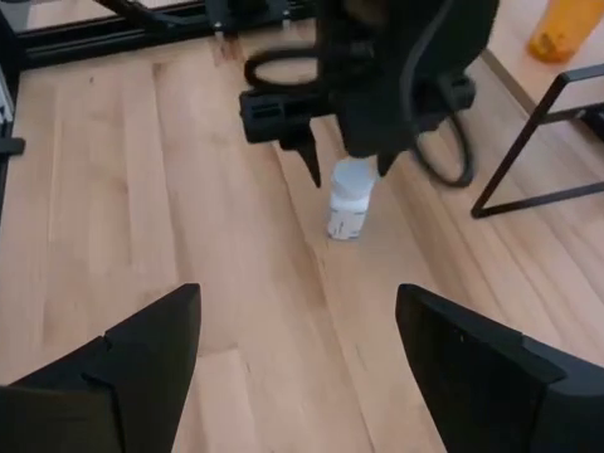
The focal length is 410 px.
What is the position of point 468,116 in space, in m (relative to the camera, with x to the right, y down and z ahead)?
(0.213, -0.142, 0.548)

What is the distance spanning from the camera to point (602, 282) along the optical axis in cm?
42.9

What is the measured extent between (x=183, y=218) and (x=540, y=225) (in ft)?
1.282

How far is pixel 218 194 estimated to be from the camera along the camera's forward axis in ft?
1.545

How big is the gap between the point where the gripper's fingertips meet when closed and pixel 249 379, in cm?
28.4

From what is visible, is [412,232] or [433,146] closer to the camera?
[412,232]

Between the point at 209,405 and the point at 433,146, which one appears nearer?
the point at 209,405

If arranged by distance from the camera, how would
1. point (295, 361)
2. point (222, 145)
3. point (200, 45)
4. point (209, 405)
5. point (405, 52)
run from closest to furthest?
1. point (405, 52)
2. point (209, 405)
3. point (295, 361)
4. point (222, 145)
5. point (200, 45)

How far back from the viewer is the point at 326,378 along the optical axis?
0.368 meters

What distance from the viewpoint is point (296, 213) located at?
46.1cm

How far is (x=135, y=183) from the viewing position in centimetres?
47.6

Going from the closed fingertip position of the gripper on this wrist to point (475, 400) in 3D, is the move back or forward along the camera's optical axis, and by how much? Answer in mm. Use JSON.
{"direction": "back", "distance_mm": 32}

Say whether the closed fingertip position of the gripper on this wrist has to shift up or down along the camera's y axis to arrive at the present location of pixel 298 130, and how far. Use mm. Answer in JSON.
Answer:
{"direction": "up", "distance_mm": 93}

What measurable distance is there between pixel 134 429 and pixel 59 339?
382 millimetres

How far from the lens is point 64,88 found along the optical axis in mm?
562

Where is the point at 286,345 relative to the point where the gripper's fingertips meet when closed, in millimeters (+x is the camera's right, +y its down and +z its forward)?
(-16, 92, 272)

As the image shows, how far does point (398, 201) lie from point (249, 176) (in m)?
0.174

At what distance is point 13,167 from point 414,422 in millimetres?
535

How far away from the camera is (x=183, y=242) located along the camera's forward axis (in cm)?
43.5

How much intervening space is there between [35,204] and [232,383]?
1.037 ft

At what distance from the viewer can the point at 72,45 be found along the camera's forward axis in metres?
0.591

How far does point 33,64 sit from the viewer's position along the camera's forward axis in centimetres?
58.2

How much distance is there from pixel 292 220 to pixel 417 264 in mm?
138

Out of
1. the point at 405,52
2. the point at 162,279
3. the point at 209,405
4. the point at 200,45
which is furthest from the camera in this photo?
the point at 200,45

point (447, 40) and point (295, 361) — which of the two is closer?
point (447, 40)

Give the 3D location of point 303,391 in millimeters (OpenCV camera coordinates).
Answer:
(1, 146, 360)

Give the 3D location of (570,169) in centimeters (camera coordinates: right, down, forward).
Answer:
(31.3, -6.7, 50.6)
